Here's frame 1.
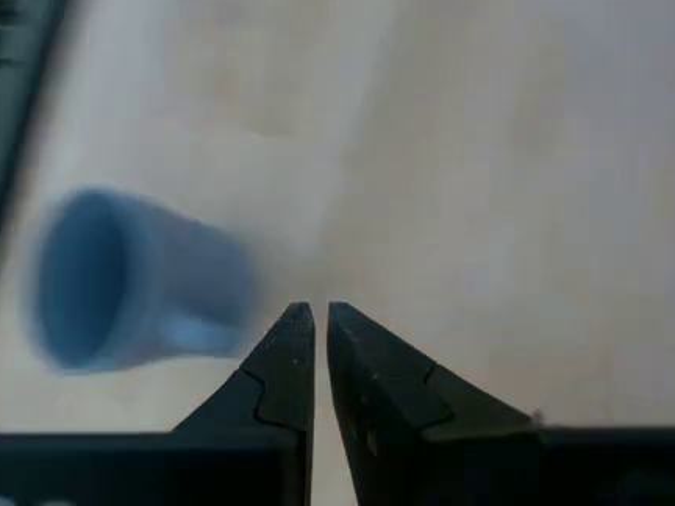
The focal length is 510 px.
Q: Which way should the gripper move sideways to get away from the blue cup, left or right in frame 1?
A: right
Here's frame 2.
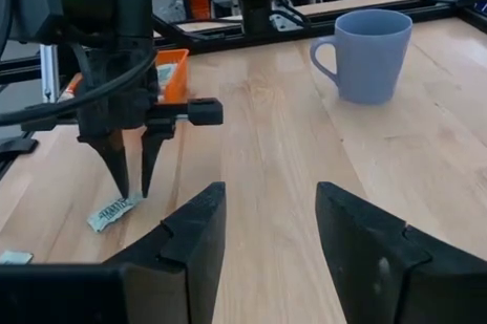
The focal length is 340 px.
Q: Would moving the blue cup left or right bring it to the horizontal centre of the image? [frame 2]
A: left
